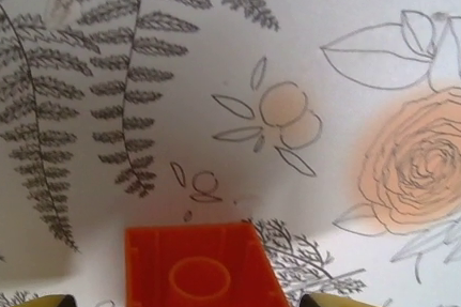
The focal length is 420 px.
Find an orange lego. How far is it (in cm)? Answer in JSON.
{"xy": [205, 298], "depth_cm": 8.0}
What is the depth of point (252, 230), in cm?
9.9
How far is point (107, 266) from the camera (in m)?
0.105
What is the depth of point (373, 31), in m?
0.085
